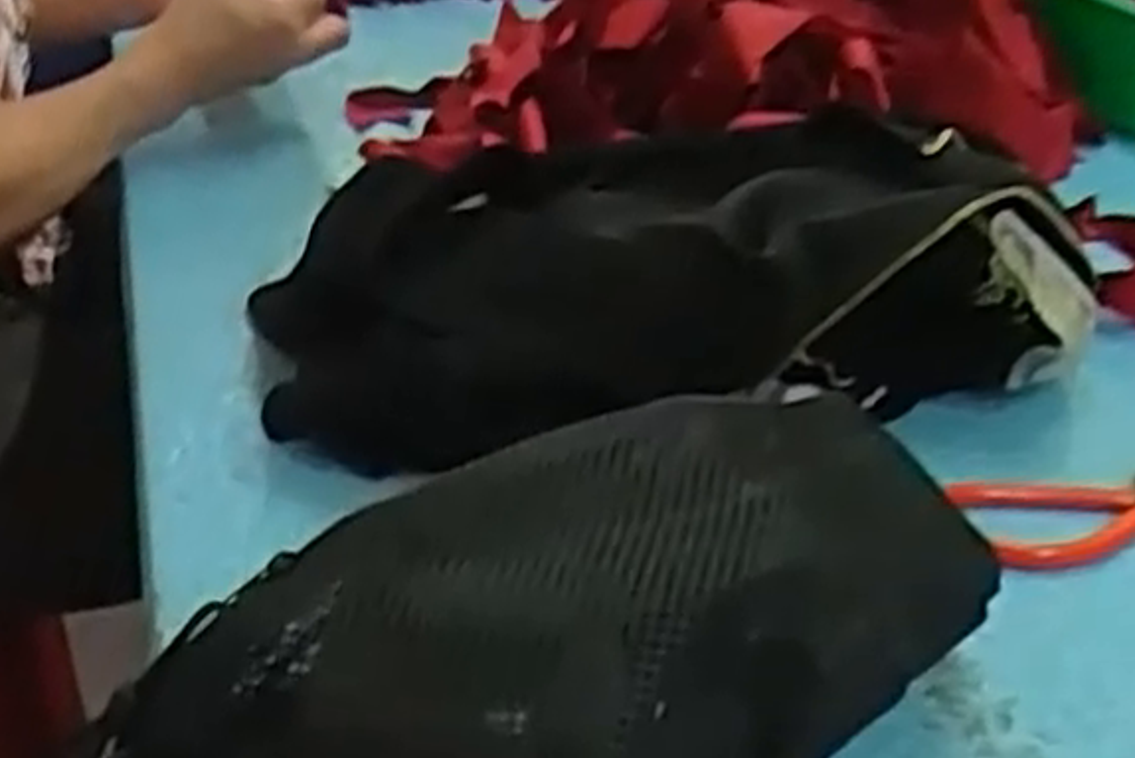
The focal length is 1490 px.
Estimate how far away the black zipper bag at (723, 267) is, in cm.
64.4
